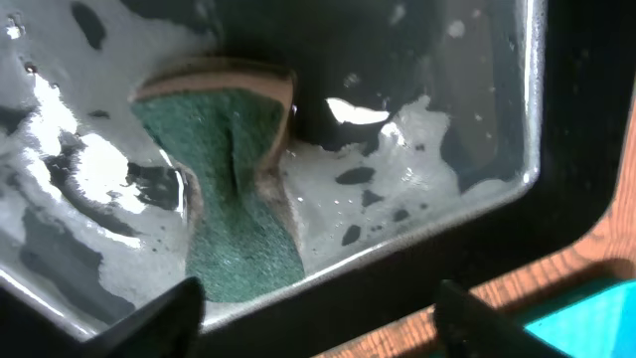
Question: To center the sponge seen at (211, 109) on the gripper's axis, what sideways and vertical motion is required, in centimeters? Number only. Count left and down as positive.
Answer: [3.0, -4.9]

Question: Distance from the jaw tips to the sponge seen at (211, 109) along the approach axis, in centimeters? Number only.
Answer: 2.2

